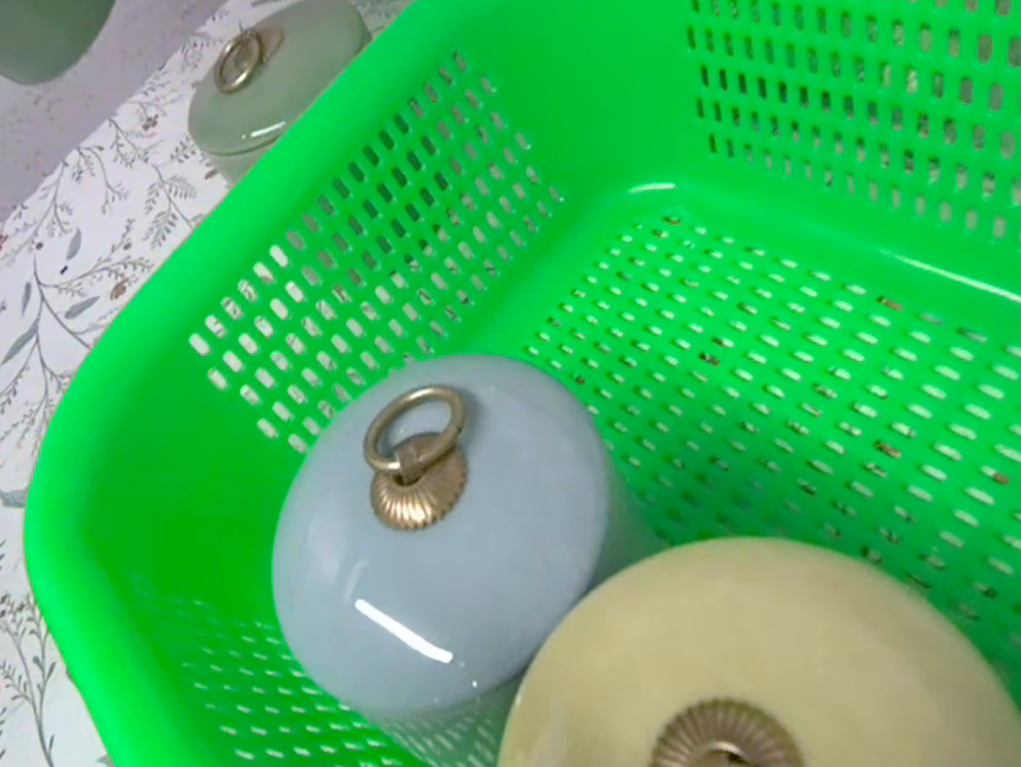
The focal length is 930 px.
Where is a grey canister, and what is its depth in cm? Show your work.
Location: (460, 514)
Edges: (342, 701), (561, 385)
Size in pixels = sqrt((561 - 342)^2 + (701 - 385)^2) = 384 px
Actual size ≈ 7.6 cm
Distance from the camera = focal length * actual size / size in pixels = 930 * 7.6 / 384 = 18.4 cm
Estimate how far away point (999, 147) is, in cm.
23.6
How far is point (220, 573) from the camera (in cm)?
27.8
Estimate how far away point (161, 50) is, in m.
0.713
